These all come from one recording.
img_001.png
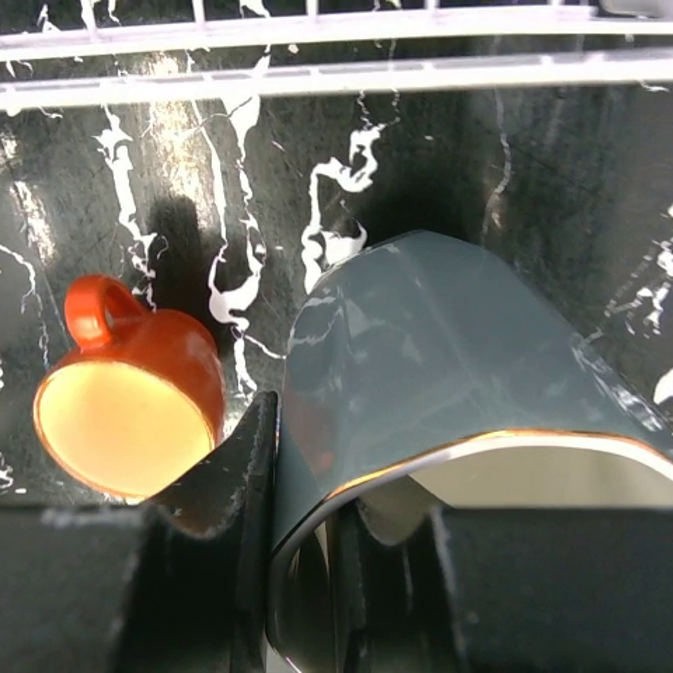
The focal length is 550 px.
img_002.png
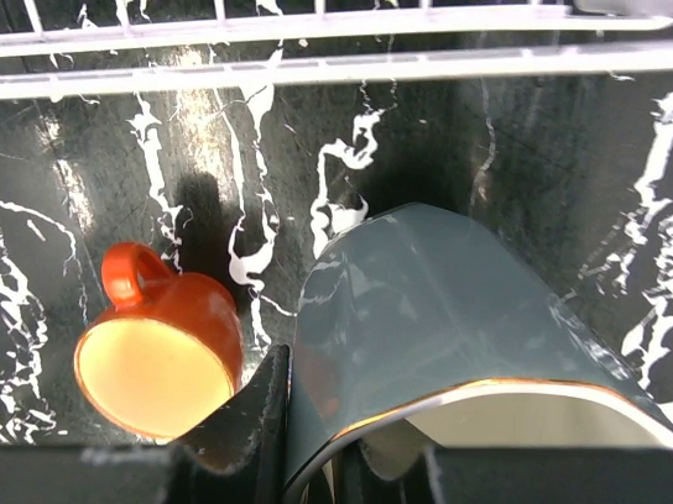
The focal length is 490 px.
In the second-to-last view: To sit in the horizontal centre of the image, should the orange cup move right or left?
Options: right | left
right
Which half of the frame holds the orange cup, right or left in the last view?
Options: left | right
left
